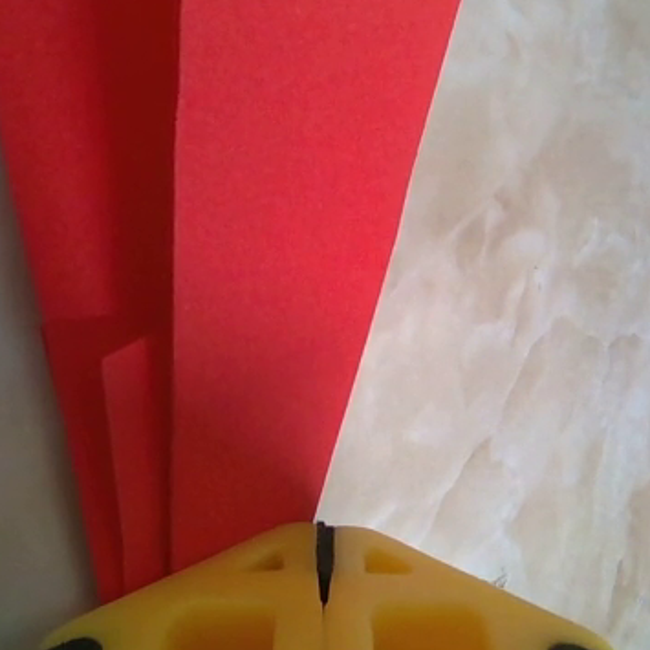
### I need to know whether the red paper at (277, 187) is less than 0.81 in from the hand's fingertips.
Nope

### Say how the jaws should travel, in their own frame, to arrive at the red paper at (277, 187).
0.2 in left, 1.9 in up and 0.3 in forward

